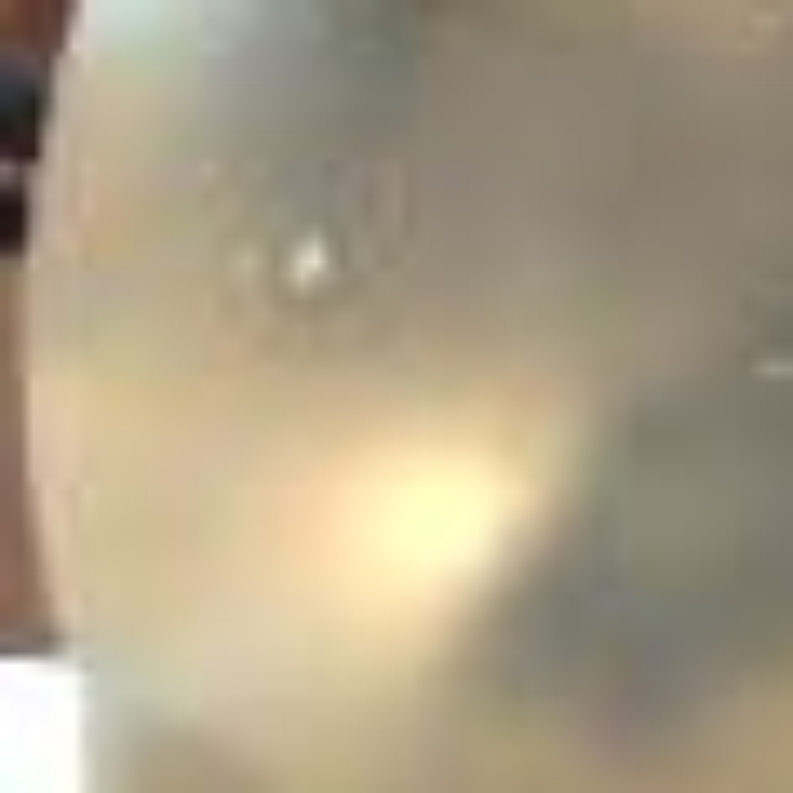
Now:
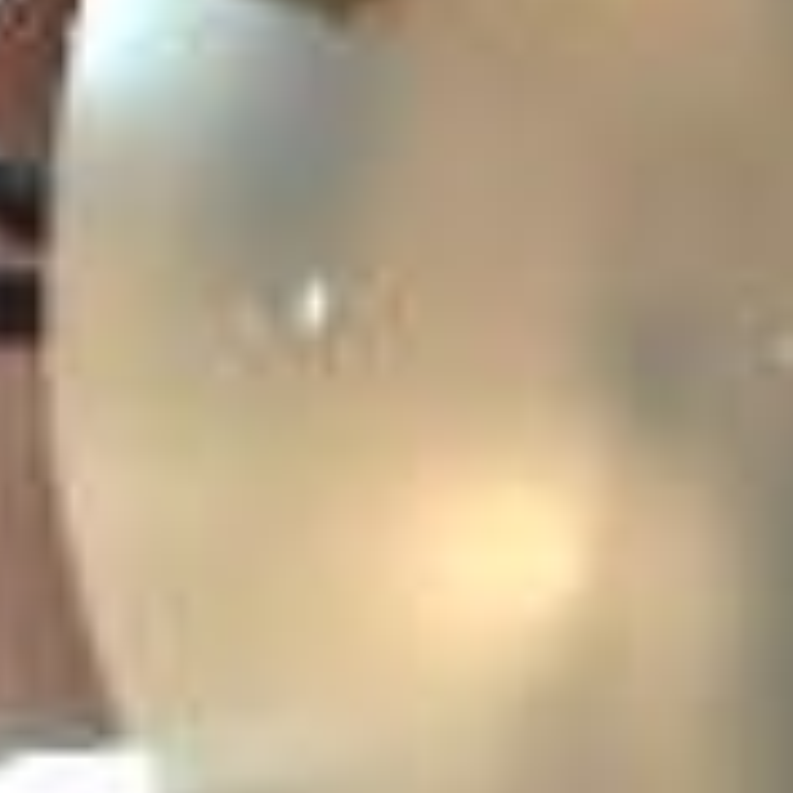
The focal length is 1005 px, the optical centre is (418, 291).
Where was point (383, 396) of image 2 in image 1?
[364, 358]
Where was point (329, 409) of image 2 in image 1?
[309, 363]
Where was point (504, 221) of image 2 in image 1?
[504, 206]
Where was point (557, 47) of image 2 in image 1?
[580, 48]
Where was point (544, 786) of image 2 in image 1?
[472, 745]
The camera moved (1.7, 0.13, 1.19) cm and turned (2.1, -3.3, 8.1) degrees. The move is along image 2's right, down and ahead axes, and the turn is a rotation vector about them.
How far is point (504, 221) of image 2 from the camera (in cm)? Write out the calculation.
Same point in image 1: (504, 206)
Lens distortion: small
With the camera's turn undone = (504, 206) rotated by (-2.1, 3.3, -8.1) degrees = (552, 227)
Parallax in x = 552 - 504 = 48 px
Pixels from centre = 552 - 418 = 134 px
Depth = (focal length * move right - pixels from centre * move ahead) / parallax = (1005 * 1.7 - 134 * 1.19) / 48 = (1708.5 - 159.46) / 48 = 1549.04 / 48 = 32.3 cm
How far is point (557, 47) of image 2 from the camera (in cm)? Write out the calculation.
Same point in image 1: (580, 48)
Lens distortion: small
With the camera's turn undone = (580, 48) rotated by (-2.1, 3.3, -8.1) degrees = (605, 60)
Parallax in x = 605 - 557 = 48 px
Pixels from centre = 605 - 418 = 187 px
Depth = (focal length * move right - pixels from centre * move ahead) / parallax = (1005 * 1.7 - 187 * 1.19) / 48 = (1708.5 - 222.53) / 48 = 1485.97 / 48 = 31.0 cm
